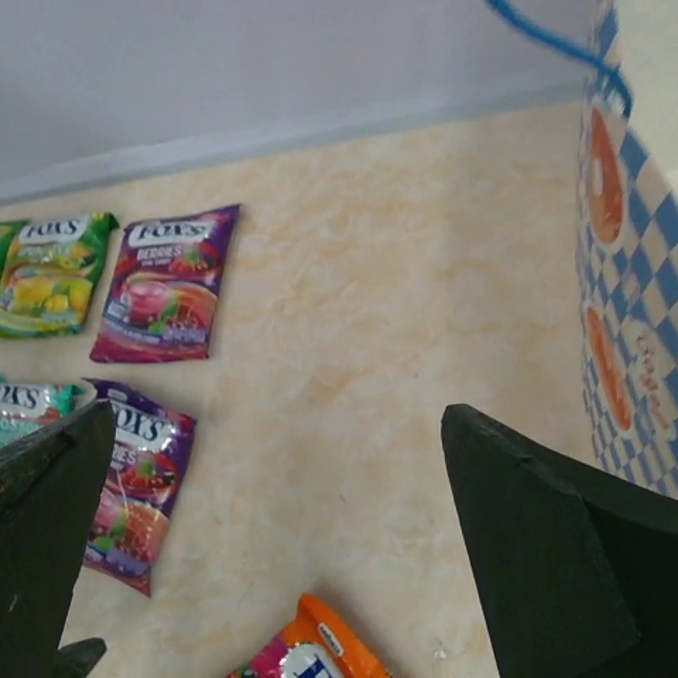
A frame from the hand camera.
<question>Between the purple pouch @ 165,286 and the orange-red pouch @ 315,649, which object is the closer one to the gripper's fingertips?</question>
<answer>orange-red pouch</answer>
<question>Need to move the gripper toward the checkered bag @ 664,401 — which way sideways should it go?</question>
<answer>right</answer>
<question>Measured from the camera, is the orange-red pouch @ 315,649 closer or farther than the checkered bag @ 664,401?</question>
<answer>farther</answer>
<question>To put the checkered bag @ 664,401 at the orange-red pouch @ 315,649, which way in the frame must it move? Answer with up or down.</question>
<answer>down</answer>
